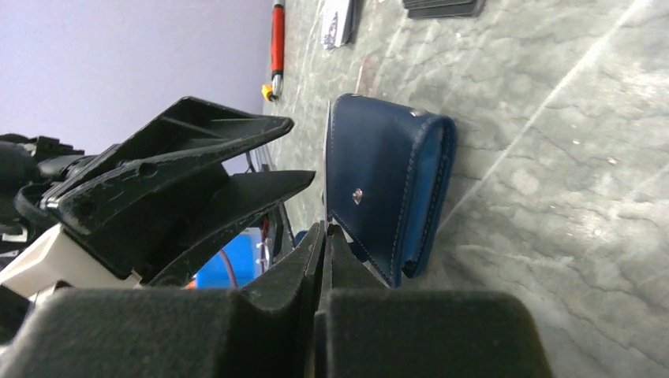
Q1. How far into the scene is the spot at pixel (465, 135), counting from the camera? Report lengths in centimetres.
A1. Close to 13.1 cm.

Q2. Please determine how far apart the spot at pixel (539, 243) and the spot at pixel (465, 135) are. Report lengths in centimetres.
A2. It's about 4.9 cm.

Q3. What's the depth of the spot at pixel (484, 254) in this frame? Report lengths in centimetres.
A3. Looks like 12.0 cm.

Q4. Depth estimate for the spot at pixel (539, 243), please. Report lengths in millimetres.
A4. That's 100 mm.

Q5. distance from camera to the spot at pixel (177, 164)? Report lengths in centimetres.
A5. Somewhere near 18.6 cm.

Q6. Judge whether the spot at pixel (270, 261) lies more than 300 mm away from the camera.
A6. Yes

